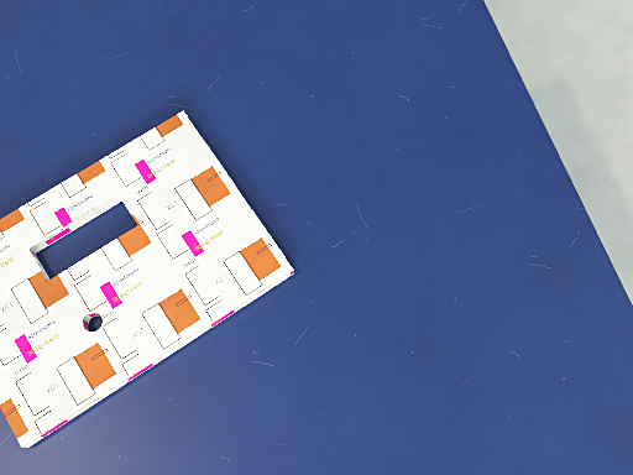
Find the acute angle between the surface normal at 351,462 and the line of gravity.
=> Approximately 0°
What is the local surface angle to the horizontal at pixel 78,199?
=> Approximately 0°
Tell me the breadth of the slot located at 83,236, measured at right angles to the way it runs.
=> Approximately 24 mm
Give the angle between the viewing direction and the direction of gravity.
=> Approximately 18°
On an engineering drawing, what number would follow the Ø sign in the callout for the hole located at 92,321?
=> Approximately 12 mm
